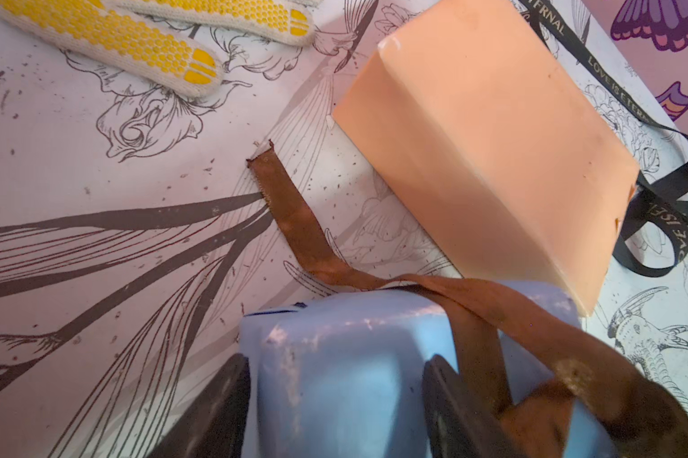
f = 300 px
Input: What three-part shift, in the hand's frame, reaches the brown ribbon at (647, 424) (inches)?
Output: Right 3.3 inches / down 0.0 inches / back 0.6 inches
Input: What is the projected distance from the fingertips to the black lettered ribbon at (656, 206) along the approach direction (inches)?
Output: 7.6 inches
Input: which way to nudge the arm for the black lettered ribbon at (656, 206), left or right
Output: Right
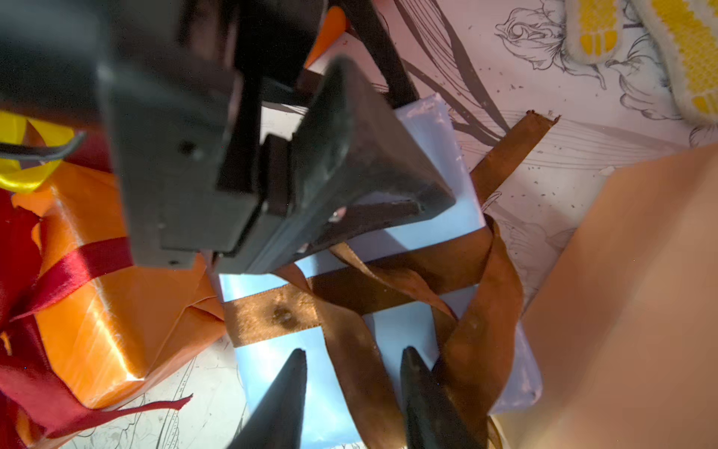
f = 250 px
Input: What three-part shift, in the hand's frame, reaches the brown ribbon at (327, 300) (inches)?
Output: Left 0.5 inches / up 0.3 inches / forward 0.9 inches
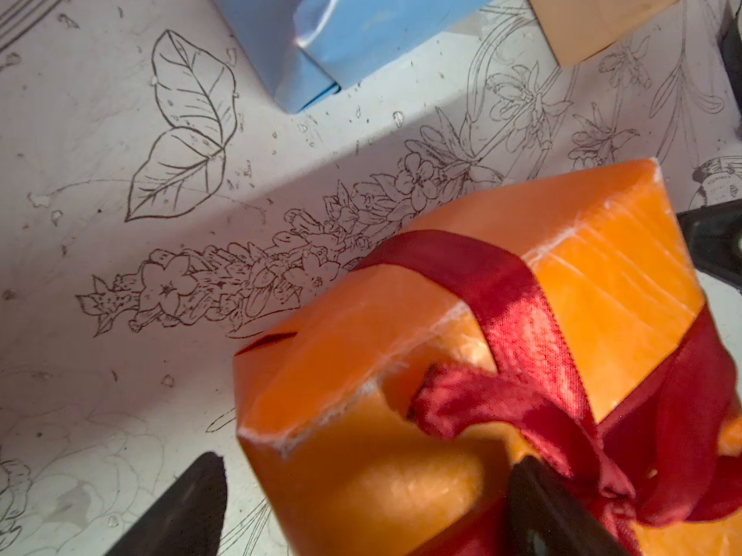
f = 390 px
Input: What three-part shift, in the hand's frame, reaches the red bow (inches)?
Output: Right 2.4 inches / up 0.0 inches / forward 0.1 inches
